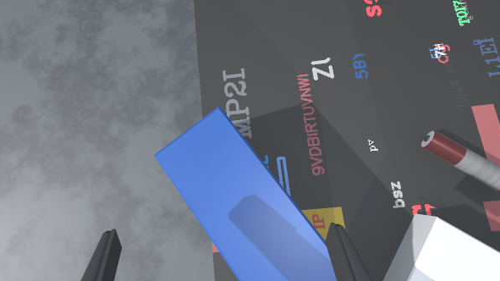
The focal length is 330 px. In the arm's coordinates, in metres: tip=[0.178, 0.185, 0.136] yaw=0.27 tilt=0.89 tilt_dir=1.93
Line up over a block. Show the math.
Block: at (250, 217)
Where the gripper would land if lowered straight down: (231, 224)
Offset right in the image ≈ 0.010 m
Offset up in the image ≈ 0.003 m
Image right, in the arm's axes = (cos(yaw), sin(yaw)) = (cos(0.27), sin(0.27)) = (0.964, 0.267)
Image up, in the arm's axes = (-sin(yaw), cos(yaw)) = (-0.267, 0.964)
Move = offset right × image right + offset up × image up = 0.010 × (0.964, 0.267) + 0.003 × (-0.267, 0.964) = (0.009, 0.006) m
Target = tip + move = (0.178, 0.185) + (0.009, 0.006) = (0.187, 0.191) m
Distance to move = √(0.009² + 0.006²) = 0.011 m
Lined up before the move (within 0.02 m)? 0.011 < 0.02, so yes
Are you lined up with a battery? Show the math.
Battery: at (466, 160)
Where the gripper would land if lowered straight down: (231, 224)
Offset right in the image ≈ 0.149 m
Offset up in the image ≈ 0.033 m
Image right, in the arm's axes = (cos(yaw), sin(yaw)) = (cos(0.27), sin(0.27)) = (0.964, 0.267)
Image up, in the arm's axes = (-sin(yaw), cos(yaw)) = (-0.267, 0.964)
Move = offset right × image right + offset up × image up = 0.149 × (0.964, 0.267) + 0.033 × (-0.267, 0.964) = (0.135, 0.072) m
Target = tip + move = (0.178, 0.185) + (0.135, 0.072) = (0.313, 0.257) m
Distance to move = √(0.135² + 0.072²) = 0.153 m
Lined up (within 0.02 m)? 0.153 ≥ 0.02, so no
